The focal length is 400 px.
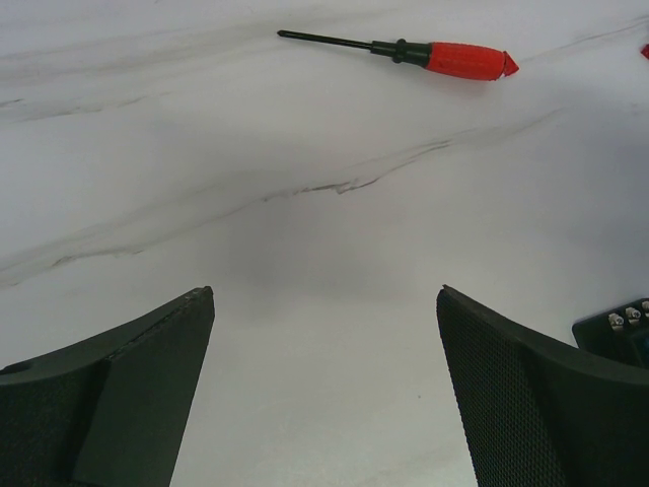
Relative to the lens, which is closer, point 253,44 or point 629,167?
point 253,44

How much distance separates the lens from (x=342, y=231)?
0.852 ft

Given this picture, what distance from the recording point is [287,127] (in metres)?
0.27

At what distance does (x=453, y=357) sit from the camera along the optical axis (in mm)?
132

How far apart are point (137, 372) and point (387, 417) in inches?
7.18

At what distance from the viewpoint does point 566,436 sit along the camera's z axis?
0.07 m

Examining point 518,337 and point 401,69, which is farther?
point 401,69

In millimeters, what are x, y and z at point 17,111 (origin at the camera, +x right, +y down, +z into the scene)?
(-190, -83, 244)

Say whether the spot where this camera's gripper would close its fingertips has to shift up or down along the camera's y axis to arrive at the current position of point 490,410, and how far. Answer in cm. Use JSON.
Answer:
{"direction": "down", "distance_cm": 2.5}

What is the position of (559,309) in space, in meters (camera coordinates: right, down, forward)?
(0.163, 0.045, 0.273)

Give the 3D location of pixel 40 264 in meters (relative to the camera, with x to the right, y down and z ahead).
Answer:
(-0.164, 0.011, 0.227)

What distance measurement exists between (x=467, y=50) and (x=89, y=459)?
0.31 meters

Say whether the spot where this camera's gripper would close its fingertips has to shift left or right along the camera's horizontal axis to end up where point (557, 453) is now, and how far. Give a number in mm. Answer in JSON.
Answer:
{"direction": "right", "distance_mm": 49}

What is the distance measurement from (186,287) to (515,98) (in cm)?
27.8

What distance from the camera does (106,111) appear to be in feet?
0.83

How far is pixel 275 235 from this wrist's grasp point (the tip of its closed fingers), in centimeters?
10.8

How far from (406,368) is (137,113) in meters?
0.24

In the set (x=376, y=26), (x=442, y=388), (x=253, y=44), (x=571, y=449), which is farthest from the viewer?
(x=376, y=26)

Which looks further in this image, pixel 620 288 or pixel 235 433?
pixel 620 288

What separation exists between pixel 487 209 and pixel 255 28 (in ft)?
0.69

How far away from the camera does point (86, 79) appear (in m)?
0.25

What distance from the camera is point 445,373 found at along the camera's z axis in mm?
251

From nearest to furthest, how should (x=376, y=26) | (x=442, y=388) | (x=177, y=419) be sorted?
(x=177, y=419)
(x=442, y=388)
(x=376, y=26)

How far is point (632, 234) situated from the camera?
296mm

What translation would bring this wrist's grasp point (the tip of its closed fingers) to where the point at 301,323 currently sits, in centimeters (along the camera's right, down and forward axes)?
(-0.8, 3.0, 9.3)

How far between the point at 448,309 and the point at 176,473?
0.585 feet

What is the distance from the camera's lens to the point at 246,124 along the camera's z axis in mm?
265
